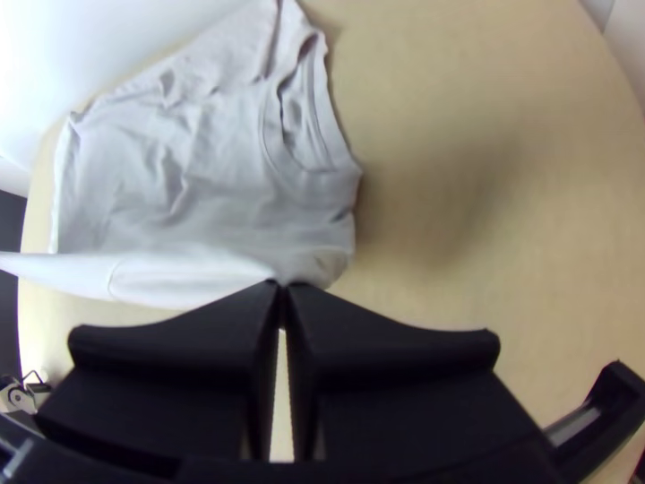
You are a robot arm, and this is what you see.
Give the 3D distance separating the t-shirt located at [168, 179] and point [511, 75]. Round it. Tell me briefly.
Just about 0.39 meters.
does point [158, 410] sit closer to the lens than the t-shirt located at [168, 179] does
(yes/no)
yes
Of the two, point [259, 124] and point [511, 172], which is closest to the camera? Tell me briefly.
I'd say point [511, 172].
